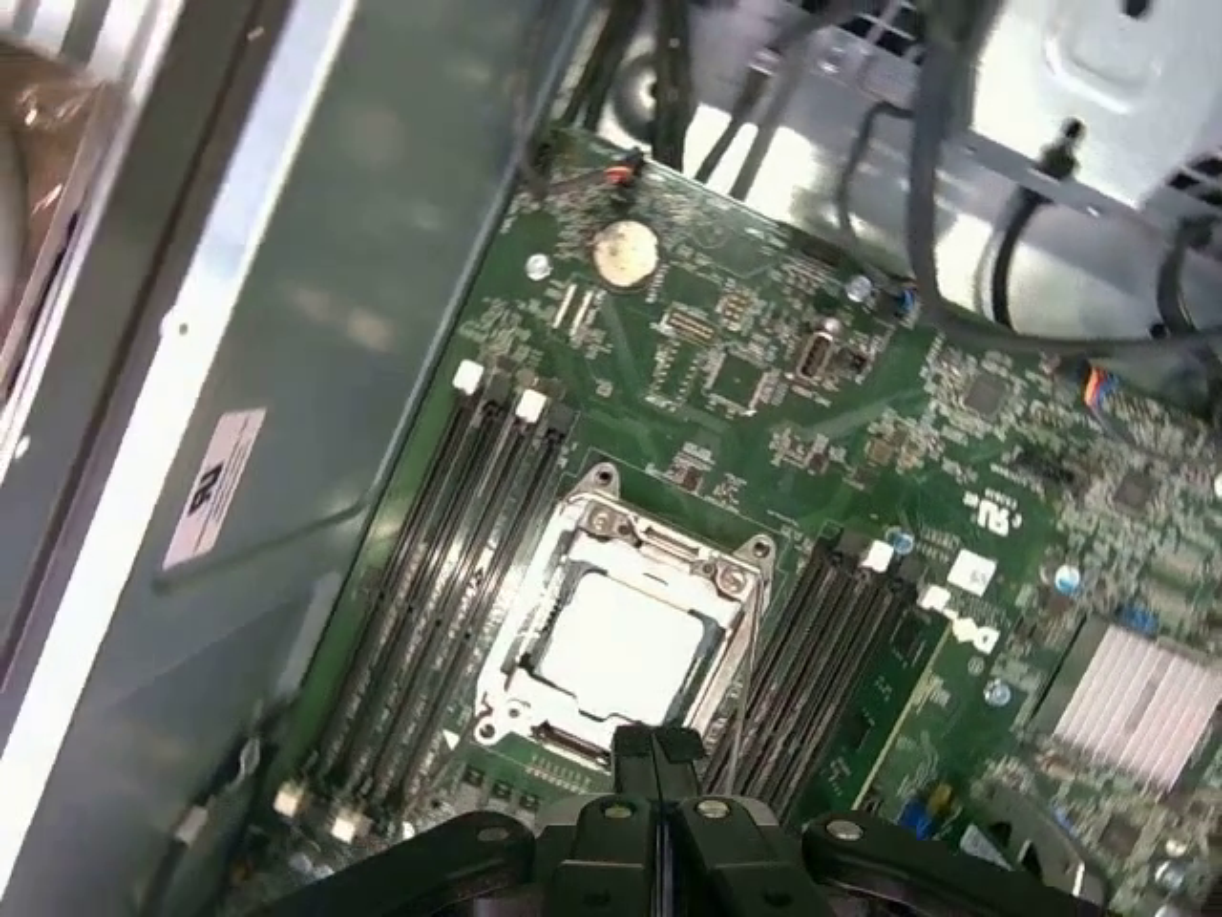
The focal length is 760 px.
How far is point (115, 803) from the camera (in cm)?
15.9
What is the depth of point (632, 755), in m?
0.142
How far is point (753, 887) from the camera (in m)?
0.090
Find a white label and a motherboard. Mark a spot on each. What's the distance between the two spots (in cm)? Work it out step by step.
White label: pixel (226, 457), depth ≈ 13.7 cm
Motherboard: pixel (707, 495), depth ≈ 25.0 cm
Gap across the image ≈ 10.3 cm
Depth gap = 25.0 − 13.7 = 11.3 cm
Total distance = √(gap across the image² + depth gap²) = √(10.3² + 11.3²) = 15.3 cm
